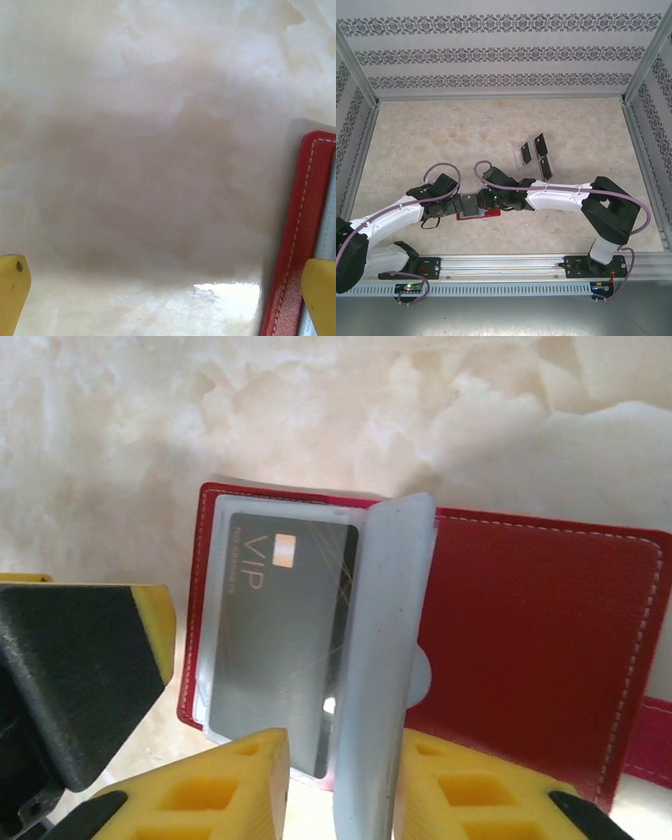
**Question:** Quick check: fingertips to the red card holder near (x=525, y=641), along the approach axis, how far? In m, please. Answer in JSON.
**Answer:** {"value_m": 0.029}

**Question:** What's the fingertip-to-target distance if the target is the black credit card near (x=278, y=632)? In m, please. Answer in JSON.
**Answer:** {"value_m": 0.061}

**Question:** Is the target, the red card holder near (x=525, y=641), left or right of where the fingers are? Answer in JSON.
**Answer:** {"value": "right"}

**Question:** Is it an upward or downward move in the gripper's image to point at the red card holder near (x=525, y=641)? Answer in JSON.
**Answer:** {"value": "up"}

